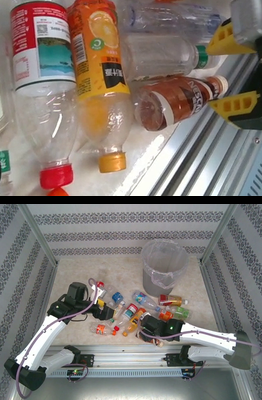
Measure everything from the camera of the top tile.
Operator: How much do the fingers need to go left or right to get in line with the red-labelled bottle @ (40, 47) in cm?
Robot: Left by 10.2 centimeters.
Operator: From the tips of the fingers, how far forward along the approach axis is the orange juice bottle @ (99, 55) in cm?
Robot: About 22.1 centimeters.
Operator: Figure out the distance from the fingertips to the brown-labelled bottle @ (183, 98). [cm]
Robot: About 26.2 centimeters.
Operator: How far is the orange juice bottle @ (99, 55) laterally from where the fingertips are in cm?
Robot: Left by 4.6 centimeters.
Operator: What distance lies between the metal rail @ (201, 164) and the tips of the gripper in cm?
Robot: About 34.2 centimeters.
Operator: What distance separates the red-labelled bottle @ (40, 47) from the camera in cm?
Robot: About 29.0 centimeters.
